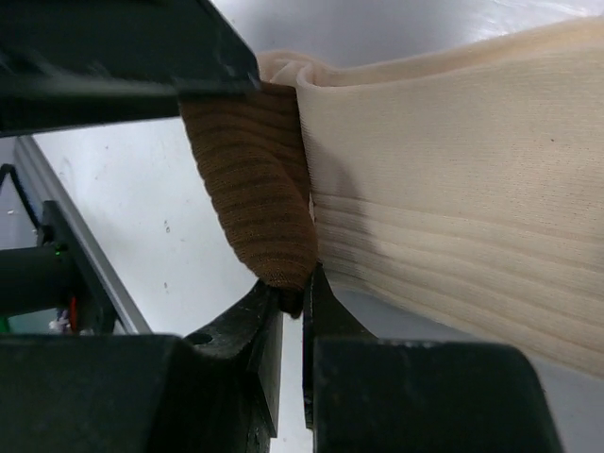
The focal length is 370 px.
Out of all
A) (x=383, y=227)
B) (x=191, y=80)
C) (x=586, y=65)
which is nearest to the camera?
(x=586, y=65)

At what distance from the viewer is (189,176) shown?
0.222 m

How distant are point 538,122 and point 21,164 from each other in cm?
63.0

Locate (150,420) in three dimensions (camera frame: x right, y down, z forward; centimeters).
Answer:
(-1.3, 1.6, 3.0)

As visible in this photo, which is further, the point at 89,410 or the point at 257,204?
the point at 257,204

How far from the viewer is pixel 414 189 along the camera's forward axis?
119mm

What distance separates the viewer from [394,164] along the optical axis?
12.2cm

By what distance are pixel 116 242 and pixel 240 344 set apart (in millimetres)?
277

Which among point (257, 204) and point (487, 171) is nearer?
point (487, 171)

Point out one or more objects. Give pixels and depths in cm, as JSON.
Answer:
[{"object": "cream sock", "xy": [453, 208], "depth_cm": 11.2}, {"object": "tan-brown sock", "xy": [255, 189], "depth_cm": 12.8}]

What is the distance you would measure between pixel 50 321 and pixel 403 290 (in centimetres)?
49.0

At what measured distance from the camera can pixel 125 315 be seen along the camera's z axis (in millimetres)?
300

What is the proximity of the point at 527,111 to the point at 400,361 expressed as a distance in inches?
3.48

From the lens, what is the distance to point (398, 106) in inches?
4.56

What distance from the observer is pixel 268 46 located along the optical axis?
16.9 centimetres

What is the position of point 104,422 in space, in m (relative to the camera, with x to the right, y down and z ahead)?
(-0.016, 0.016, 0.029)

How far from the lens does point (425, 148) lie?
4.47 inches

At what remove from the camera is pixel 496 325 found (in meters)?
0.109
